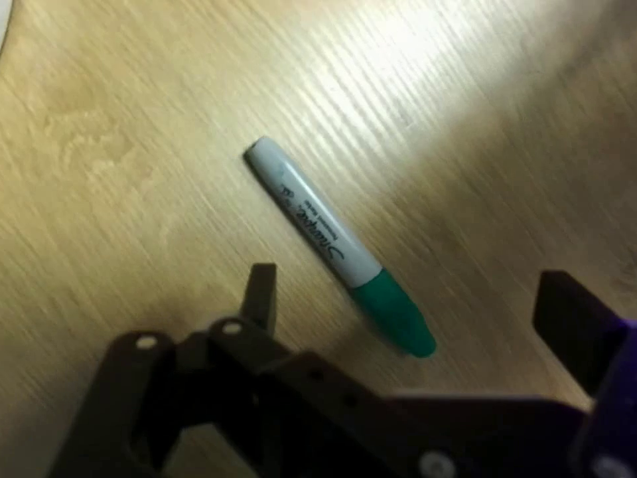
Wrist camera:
1. Depth estimate for the spot at pixel (547,230), please. Answer in mm. Answer in JSON.
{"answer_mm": 286}
2. Any idea how far the spot at pixel (4,377) is from the spot at pixel (192,309)? Answer in mm. Answer in JSON.
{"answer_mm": 96}
3. Need depth of the spot at pixel (405,324) from the camera. Answer in mm. Answer in JSON.
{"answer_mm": 258}
4. Range to the spot at pixel (42,50)? Answer in mm. Answer in JSON.
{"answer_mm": 235}
5. how far between the spot at pixel (400,340) and the spot at pixel (547,230)
Answer in mm. Answer in JSON.
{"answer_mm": 110}
